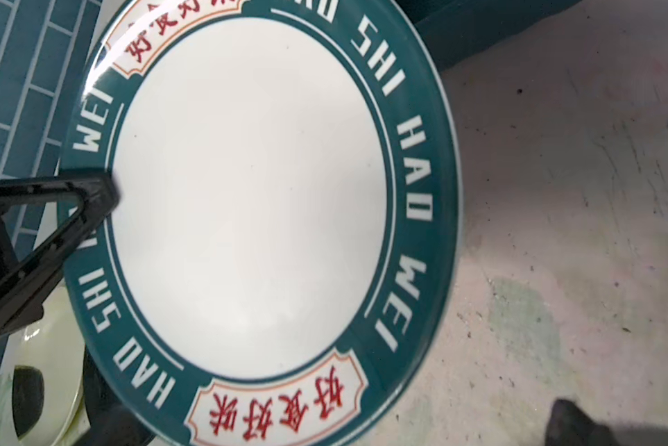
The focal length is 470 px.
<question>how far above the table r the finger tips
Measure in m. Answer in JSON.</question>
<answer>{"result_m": 0.178}</answer>
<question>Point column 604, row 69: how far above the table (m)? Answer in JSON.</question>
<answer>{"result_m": 0.000}</answer>
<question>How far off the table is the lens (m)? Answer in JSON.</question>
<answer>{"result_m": 0.262}</answer>
